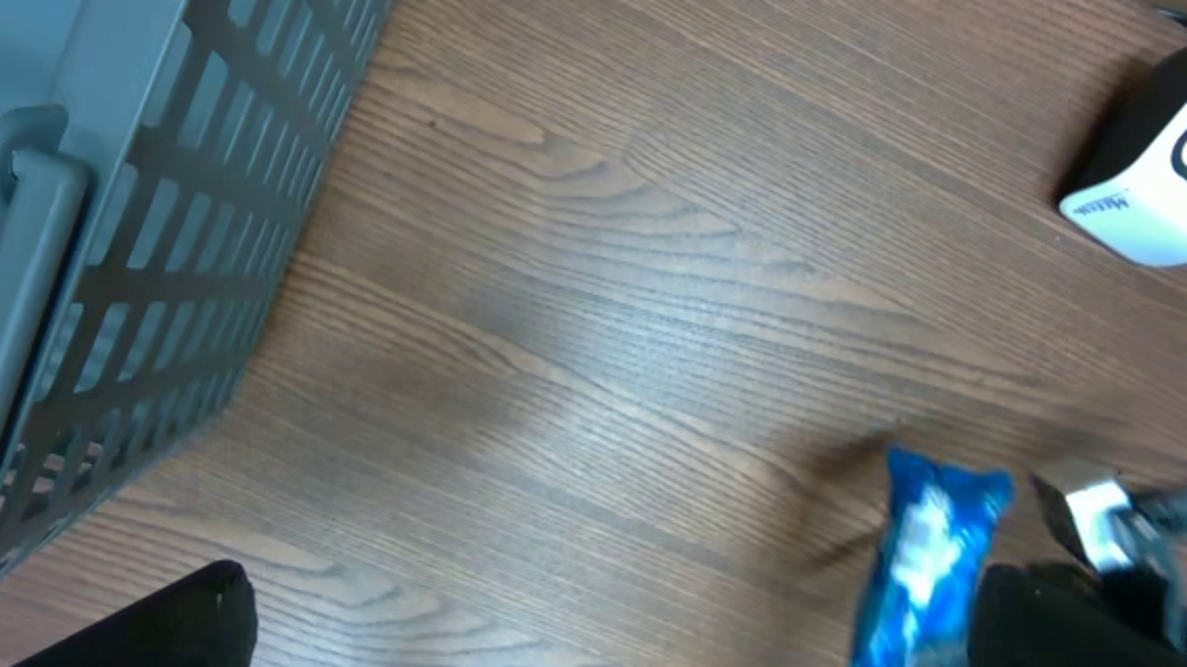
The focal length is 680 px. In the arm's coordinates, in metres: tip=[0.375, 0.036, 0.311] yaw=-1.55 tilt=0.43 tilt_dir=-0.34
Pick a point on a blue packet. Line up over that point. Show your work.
Blue packet: pixel (949, 502)
Where the gripper would land: (515, 386)
Gap right in the picture ≈ 0.200 m
Gap up in the picture ≈ -0.044 m
Picture right, in the arm's axes = (cos(yaw), sin(yaw)) = (cos(-1.55), sin(-1.55)) = (0.021, -1.000)
Picture up, in the arm's axes = (-sin(yaw), cos(yaw)) = (1.000, 0.021)
Move = gap right × picture right + gap up × picture up = 0.200 × (0.021, -1.000) + (-0.044) × (1.000, 0.021) = (-0.040, -0.201) m
Goal = tip + move = (0.375, 0.036) + (-0.040, -0.201) = (0.335, -0.165) m
Distance to move = √((-0.040)² + (-0.201)²) = 0.205 m
Lined up already (within 0.02 m)? 0.205 ≥ 0.02, so no
